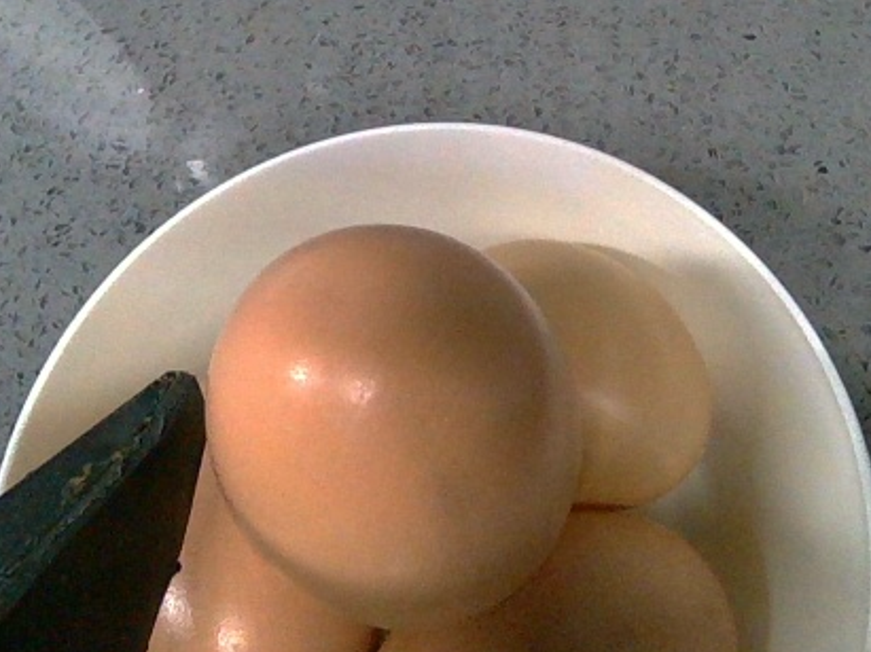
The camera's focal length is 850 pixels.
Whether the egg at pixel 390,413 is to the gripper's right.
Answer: No
